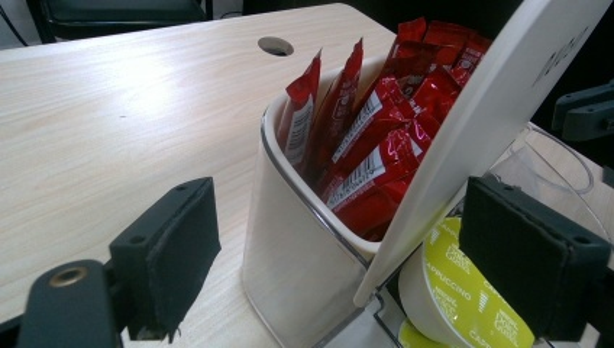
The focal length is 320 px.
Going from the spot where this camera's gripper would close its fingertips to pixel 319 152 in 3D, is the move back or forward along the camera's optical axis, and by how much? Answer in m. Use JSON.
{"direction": "forward", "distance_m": 0.033}

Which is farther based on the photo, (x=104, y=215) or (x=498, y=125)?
(x=104, y=215)

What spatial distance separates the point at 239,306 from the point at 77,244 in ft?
0.370

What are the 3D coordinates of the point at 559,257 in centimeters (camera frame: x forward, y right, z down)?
(5.8, 4.7, 1.5)

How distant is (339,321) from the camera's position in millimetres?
117

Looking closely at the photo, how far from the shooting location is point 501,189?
0.078 m

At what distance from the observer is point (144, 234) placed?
6.4cm

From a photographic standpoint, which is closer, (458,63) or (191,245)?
(191,245)

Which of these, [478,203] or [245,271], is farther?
[245,271]

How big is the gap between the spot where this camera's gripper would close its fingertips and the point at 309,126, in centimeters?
2.8

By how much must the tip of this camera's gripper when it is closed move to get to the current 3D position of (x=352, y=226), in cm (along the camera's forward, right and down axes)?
(0.4, 0.7, 1.2)

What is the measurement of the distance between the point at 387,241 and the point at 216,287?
0.531 ft

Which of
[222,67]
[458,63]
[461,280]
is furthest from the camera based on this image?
[222,67]

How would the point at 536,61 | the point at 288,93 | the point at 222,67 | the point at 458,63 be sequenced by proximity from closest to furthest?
the point at 536,61 → the point at 288,93 → the point at 458,63 → the point at 222,67

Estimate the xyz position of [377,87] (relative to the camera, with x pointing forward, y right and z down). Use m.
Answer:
(0.126, 0.028, -0.035)

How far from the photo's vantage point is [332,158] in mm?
142

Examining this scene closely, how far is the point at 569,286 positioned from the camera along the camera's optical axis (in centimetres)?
5.8

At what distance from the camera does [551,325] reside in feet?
0.199

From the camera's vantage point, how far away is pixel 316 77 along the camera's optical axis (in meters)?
0.113

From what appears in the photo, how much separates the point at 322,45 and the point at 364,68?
1.065ft

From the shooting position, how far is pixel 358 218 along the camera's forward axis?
0.115 meters

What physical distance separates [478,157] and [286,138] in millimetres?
62

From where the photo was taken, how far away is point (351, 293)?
0.103 metres

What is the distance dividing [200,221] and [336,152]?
0.072 m

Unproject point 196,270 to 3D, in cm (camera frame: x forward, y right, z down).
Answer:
(8.1, -2.9, 2.5)

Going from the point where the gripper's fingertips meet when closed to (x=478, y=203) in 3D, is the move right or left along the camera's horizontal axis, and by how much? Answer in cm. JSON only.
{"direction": "right", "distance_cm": 3.5}

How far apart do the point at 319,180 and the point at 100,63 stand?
0.297m
